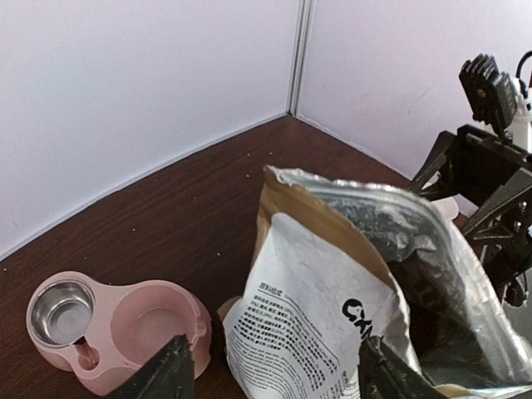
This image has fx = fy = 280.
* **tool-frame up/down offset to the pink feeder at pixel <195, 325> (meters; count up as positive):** -0.20
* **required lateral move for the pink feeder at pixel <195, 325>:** left
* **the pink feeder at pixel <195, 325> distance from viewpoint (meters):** 0.34
